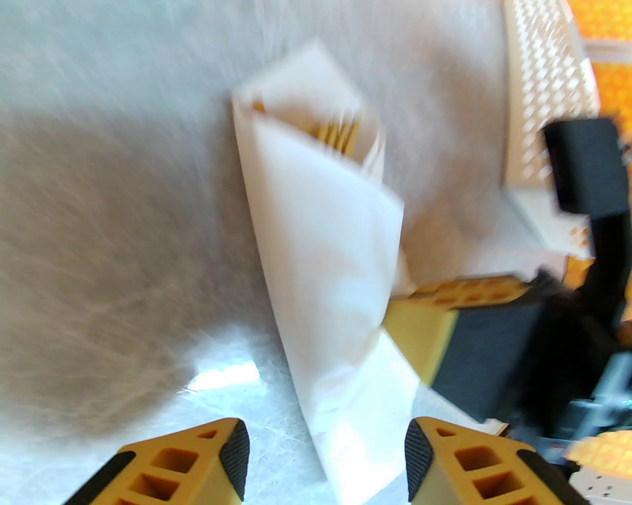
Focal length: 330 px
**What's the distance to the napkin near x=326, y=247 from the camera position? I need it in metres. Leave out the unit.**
0.119

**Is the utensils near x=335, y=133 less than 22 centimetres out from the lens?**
Yes

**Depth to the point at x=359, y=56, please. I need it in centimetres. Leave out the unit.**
12.8

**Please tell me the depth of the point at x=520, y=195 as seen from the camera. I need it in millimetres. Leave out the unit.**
222

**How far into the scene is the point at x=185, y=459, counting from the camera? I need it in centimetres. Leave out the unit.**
7.0

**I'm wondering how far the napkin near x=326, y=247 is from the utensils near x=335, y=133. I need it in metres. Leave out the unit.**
0.046

